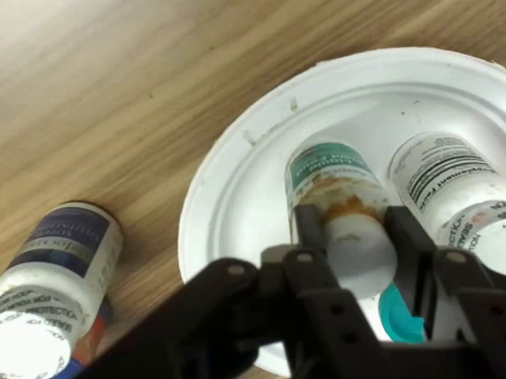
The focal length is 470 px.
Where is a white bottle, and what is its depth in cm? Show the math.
Position in the image: (51, 284)
Opposite edges: (0, 375), (100, 208)
Apparent size = sqrt((100 - 0)**2 + (375 - 208)**2) = 195 px
Physical size ~ 9.0 cm
Distance = focal length * physical size / apparent size = 470 * 9.0 / 195 = 21.7 cm
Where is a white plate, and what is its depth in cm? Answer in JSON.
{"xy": [410, 91], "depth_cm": 23.0}
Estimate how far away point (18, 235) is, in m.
0.268
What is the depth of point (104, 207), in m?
0.262
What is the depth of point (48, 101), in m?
0.235
